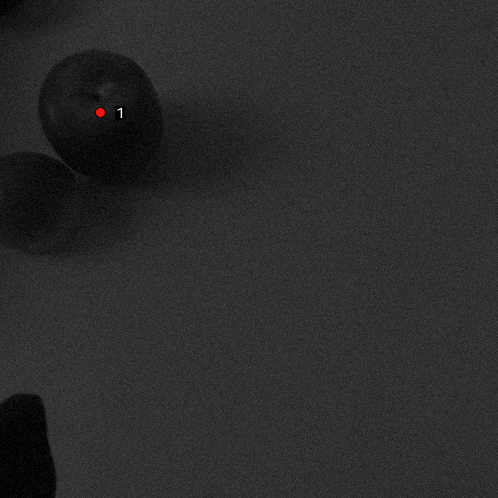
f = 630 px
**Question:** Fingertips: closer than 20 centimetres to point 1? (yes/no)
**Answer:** No.

